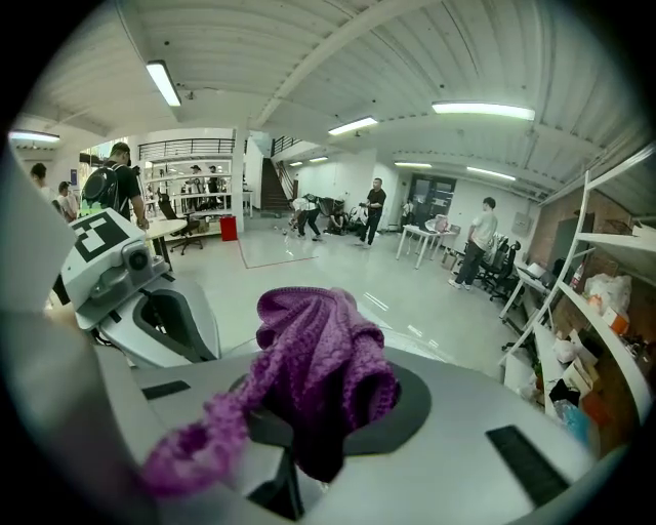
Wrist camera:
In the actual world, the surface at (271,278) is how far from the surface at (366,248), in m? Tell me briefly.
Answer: They're about 2.45 meters apart.
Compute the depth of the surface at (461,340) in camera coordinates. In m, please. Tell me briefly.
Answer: Depth: 1.35 meters.
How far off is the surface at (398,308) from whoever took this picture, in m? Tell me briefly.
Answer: Looks like 1.84 meters.
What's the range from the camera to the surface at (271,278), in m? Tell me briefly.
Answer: Looks like 2.11 meters.
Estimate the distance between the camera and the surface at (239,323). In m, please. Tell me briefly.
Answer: Its depth is about 1.34 meters.
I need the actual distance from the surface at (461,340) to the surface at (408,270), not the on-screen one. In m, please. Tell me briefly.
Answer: I'd say 1.74 meters.
